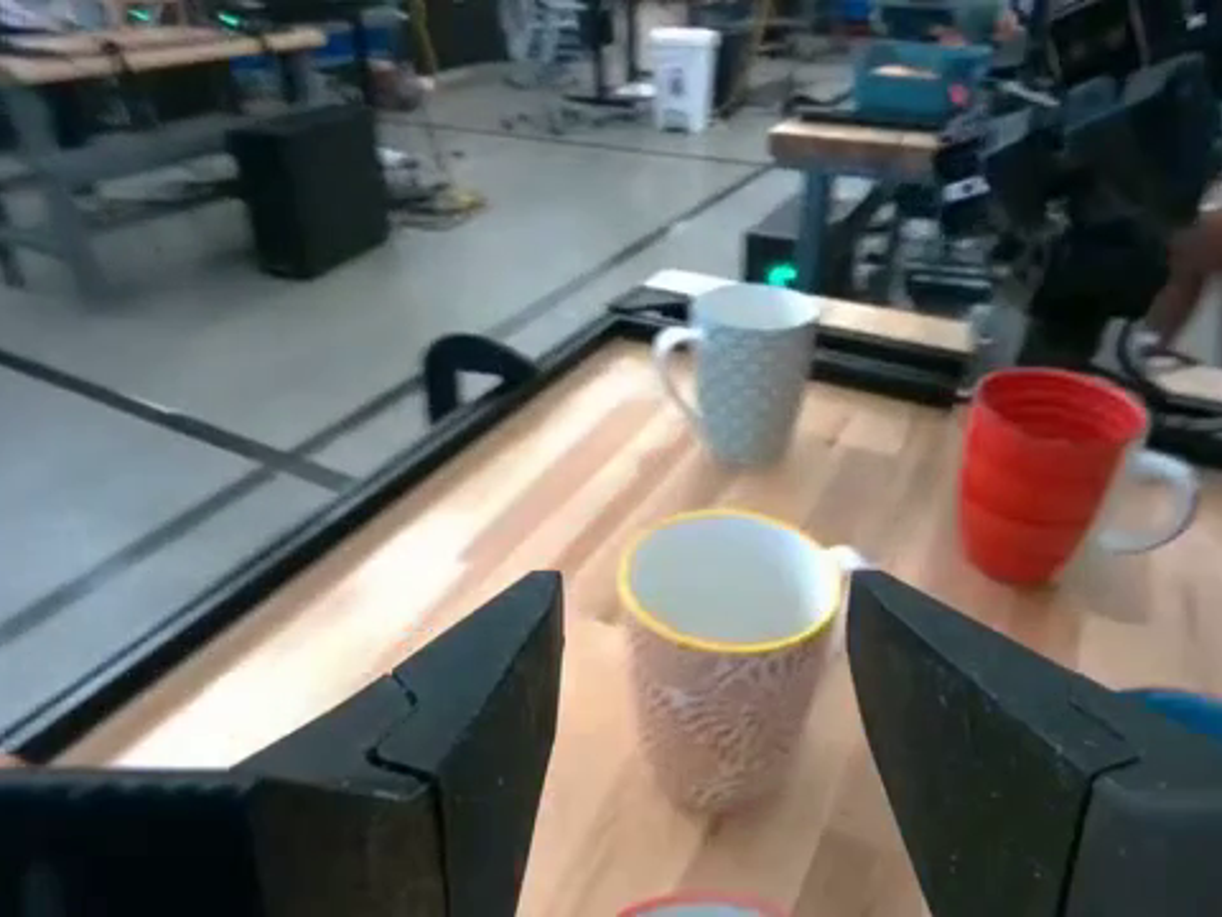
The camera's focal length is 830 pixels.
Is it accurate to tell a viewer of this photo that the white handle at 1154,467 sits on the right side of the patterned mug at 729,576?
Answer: Yes.
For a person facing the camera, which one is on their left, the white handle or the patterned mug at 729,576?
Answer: The white handle.
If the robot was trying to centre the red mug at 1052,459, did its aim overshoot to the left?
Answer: Yes.
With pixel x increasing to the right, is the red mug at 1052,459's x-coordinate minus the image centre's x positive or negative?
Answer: Positive.
